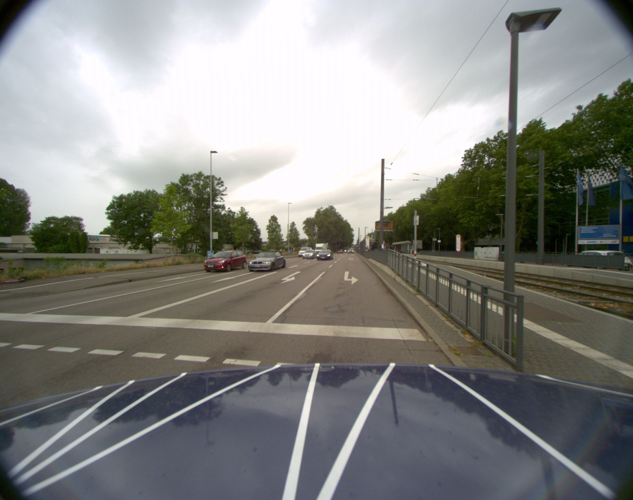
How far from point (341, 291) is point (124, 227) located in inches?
1931

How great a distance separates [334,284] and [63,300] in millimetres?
10057

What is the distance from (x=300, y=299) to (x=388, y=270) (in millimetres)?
6361

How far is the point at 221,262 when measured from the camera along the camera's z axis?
1512 cm

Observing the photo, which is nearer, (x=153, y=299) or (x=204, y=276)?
(x=153, y=299)

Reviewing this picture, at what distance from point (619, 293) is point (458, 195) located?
37267mm

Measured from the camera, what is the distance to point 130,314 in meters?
5.89

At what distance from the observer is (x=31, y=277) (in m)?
10.7

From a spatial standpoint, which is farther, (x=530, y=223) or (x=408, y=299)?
(x=530, y=223)

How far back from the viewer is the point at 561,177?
103 ft

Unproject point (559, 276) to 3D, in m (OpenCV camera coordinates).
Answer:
(13.44, 1.36, 12.35)

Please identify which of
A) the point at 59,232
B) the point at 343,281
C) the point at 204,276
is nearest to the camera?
the point at 343,281

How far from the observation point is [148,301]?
24.2 feet

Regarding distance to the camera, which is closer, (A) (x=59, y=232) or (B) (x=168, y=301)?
(B) (x=168, y=301)

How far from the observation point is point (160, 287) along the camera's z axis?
10.2 meters

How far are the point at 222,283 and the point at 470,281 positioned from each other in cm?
1100

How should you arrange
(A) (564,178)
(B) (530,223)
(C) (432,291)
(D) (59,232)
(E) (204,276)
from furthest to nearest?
1. (D) (59,232)
2. (B) (530,223)
3. (A) (564,178)
4. (E) (204,276)
5. (C) (432,291)

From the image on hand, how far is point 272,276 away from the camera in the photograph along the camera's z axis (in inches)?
513

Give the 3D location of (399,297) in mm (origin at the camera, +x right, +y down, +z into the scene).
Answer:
(2544, 1409, 6939)

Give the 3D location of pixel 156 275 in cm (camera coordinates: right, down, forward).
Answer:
(-983, 142, 1358)

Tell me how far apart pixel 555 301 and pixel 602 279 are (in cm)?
600

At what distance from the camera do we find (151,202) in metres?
41.2

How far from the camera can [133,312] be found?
6.03 metres
